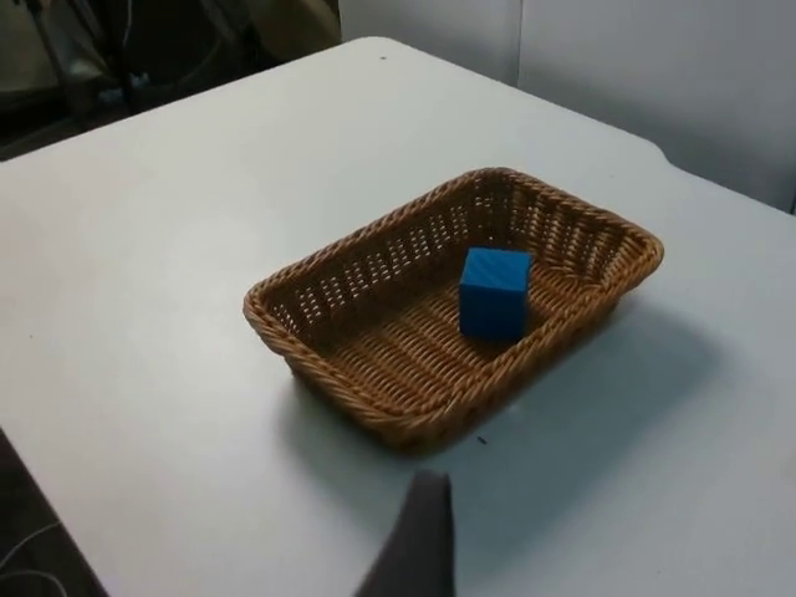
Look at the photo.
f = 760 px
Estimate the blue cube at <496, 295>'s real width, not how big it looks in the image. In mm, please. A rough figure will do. About 50 mm, judging by the image.
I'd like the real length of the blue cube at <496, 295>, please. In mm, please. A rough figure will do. 73 mm or so.
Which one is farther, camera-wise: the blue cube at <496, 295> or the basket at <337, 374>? The blue cube is the farther one.
